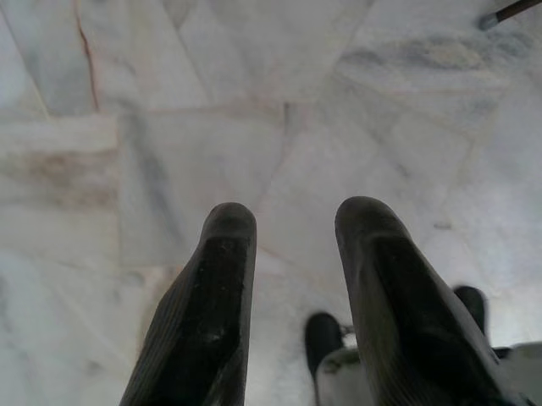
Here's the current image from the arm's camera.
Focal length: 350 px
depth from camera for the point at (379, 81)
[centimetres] Roughly 69.5 cm.
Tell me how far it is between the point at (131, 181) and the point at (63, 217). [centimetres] About 15.8 cm, straight-line.
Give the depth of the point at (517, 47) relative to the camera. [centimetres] Maybe 69.5 cm.
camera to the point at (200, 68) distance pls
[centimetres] About 71.9 cm from the camera.
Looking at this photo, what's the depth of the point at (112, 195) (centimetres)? The depth is 68.8 cm.
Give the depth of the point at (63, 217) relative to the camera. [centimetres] Close to 68.8 cm.
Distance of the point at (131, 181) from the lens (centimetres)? Depth: 69.0 cm.
